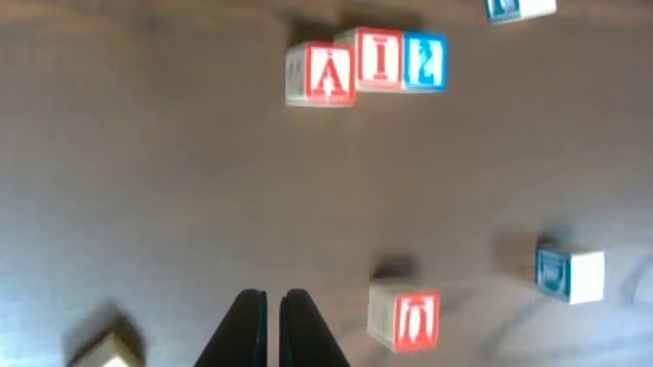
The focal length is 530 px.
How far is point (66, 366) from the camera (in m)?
0.267
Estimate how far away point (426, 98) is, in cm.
33.9
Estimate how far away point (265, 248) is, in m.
0.303
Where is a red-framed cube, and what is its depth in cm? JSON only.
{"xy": [321, 60], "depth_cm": 28.1}
